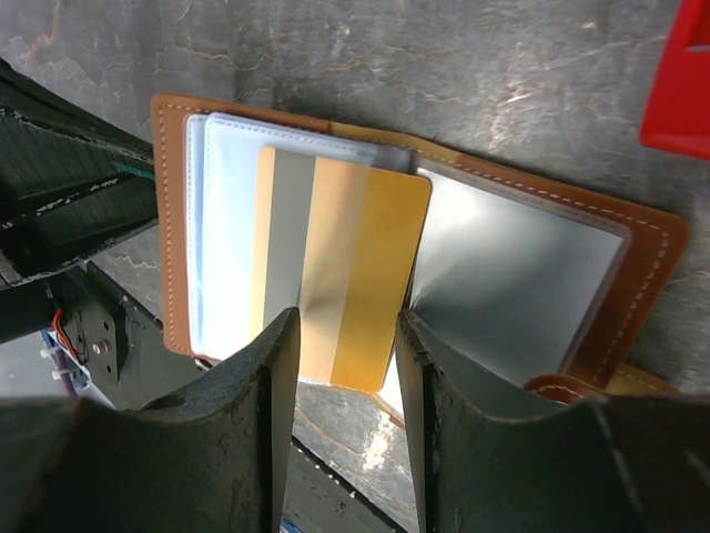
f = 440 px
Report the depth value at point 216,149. It's 14 cm away.
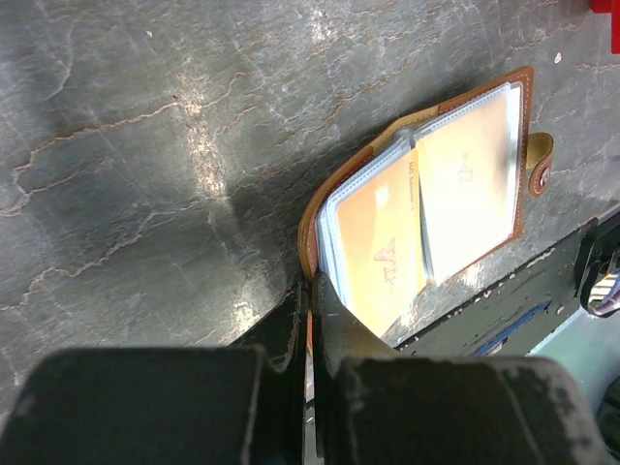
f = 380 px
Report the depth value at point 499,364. It's 3 cm away.
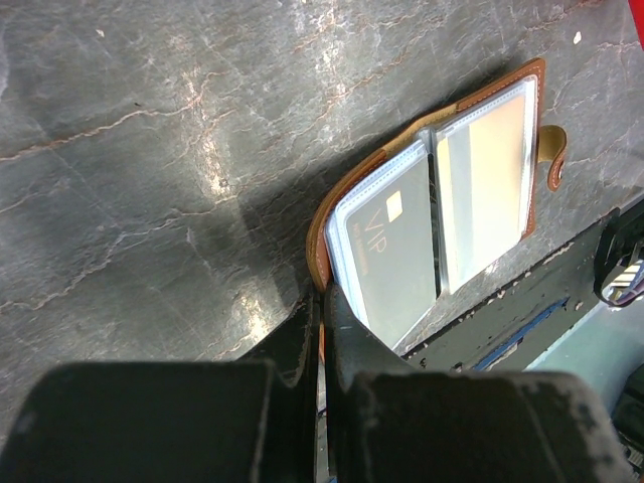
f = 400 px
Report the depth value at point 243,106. It's 12 cm away.
